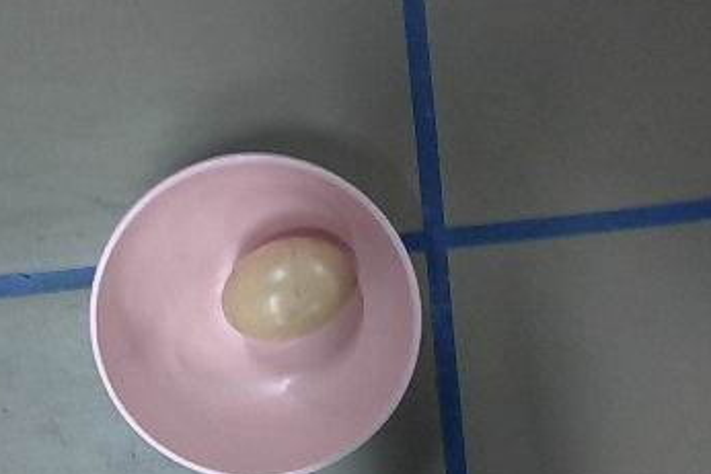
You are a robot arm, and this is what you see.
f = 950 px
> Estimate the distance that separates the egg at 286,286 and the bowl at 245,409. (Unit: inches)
2.5 in.
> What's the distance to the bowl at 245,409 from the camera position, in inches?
16.9 in.
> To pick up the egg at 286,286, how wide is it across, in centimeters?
5.6 cm.
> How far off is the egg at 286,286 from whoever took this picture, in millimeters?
407 mm.
